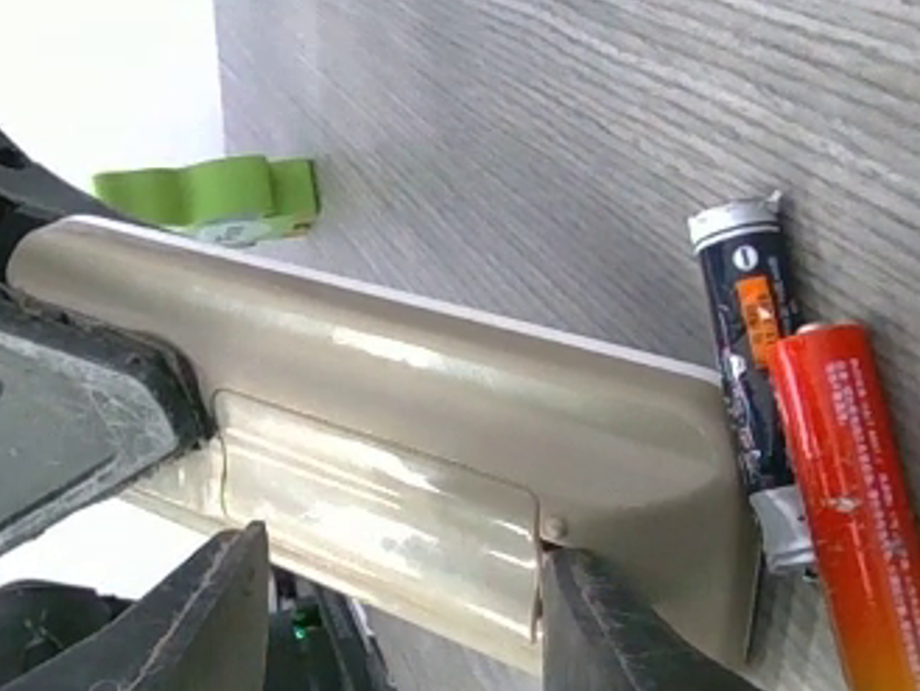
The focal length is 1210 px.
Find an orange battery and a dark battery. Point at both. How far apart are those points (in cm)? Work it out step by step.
Orange battery: pixel (823, 367), depth ≈ 12.2 cm
Dark battery: pixel (734, 230), depth ≈ 13.6 cm
Offset across the image ≈ 1.7 cm
Depth offset = 13.6 − 12.2 = 1.4 cm
Distance = √(offset across the image² + depth offset²) = √(1.7² + 1.4²) = 2.2 cm
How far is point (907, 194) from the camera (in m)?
0.116
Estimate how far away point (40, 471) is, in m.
0.193
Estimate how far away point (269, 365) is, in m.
0.166
